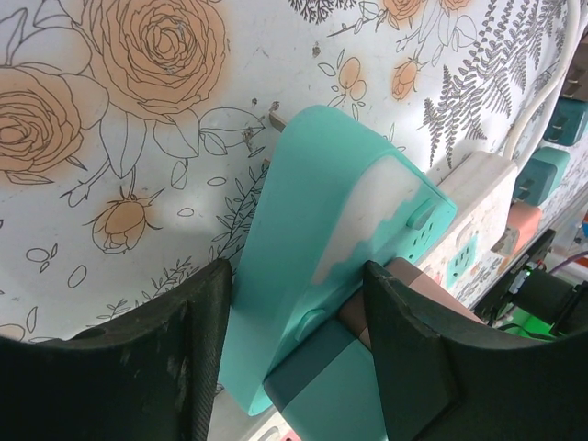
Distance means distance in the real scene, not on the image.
Now find how far point [173, 334] is from point [336, 314]. -> 78 mm.
Tell me if point [524, 128] is farther away than point [249, 221]. (yes/no) -> Yes.
distance point [426, 44] and point [465, 78] -> 50 mm.
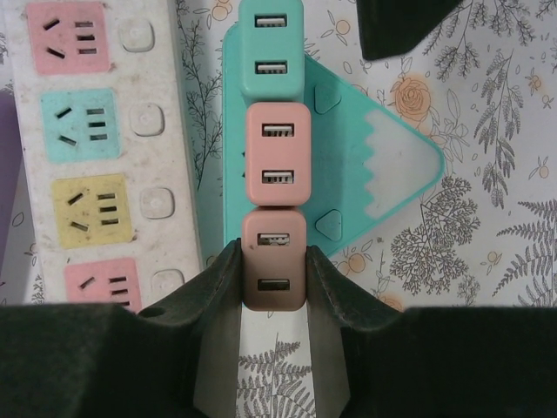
Now find how far point [202, 136] is from point [338, 364]. -> 172 mm.
Tell me if point [338, 364] is farther away than point [517, 123]. (yes/no) -> No.
distance point [517, 123] and point [226, 82] -> 209 mm.
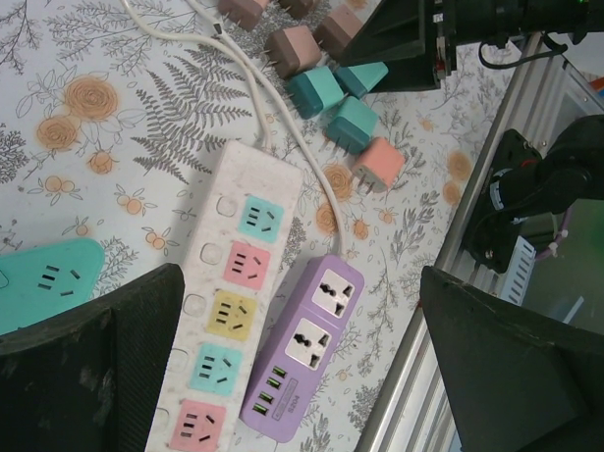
Now find how far point [200, 327] is from point [235, 165]. -> 137 mm.
Tell me if point [200, 327] is farther away than point [515, 205]. (yes/no) -> No.
distance point [438, 341] and point [542, 241] -> 483 mm.
